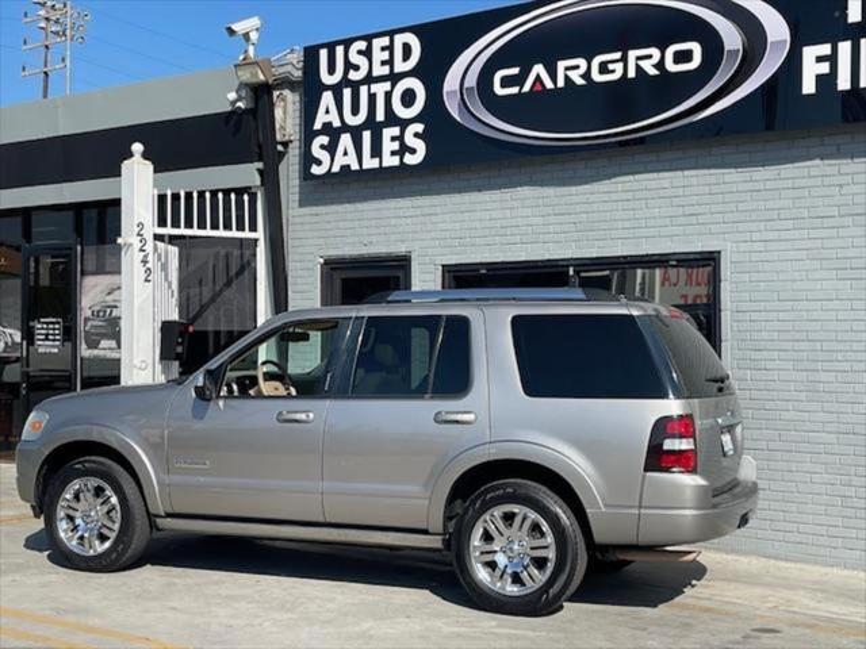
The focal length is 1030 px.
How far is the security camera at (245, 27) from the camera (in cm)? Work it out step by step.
Opposite edges: (225, 30), (261, 24)
Real size ≈ 41.0 cm
Size in the image = √((261 − 225)² + (30 − 24)²) = 36 px
Distance = focal length × real size ÷ size in the image = 1030 × 41.0 ÷ 36 = 1173.1 cm
